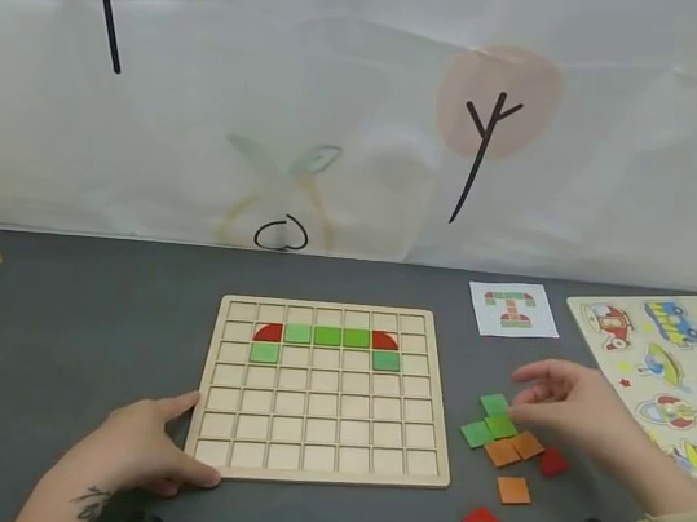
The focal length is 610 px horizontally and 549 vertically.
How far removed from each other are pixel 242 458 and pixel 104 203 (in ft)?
1.16

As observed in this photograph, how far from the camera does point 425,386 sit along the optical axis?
1.876 ft

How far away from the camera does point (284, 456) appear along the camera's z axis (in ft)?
1.65

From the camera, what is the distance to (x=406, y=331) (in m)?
0.63

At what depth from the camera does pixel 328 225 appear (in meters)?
0.70

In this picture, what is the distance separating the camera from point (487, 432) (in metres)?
0.54

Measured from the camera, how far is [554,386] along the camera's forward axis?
1.634 feet

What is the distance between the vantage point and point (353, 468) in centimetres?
49.8

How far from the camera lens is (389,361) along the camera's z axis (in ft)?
1.95

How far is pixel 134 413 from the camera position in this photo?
0.45 m

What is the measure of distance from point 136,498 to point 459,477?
0.26m

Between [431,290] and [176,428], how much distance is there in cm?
32.3

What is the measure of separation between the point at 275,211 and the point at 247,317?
0.456 ft

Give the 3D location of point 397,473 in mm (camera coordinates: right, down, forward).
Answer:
(41, 200, 498)

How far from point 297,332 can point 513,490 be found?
266 mm

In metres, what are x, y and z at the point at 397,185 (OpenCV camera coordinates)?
(0.051, -0.087, 0.637)

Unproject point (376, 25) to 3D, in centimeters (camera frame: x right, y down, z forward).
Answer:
(2.5, -21.8, 52.9)
